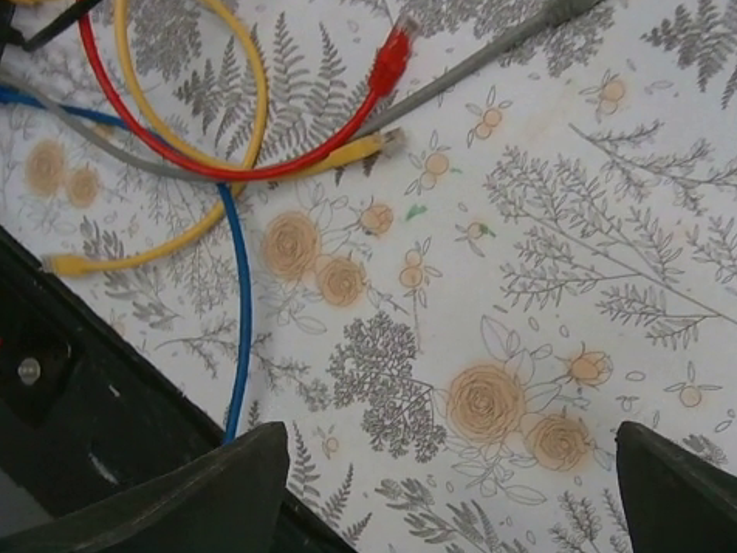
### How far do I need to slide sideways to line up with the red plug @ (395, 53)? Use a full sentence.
Compared with the fingertips, the red plug @ (395, 53) sits off to the side by 1.2 in left.

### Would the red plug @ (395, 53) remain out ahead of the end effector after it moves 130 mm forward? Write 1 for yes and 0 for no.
1

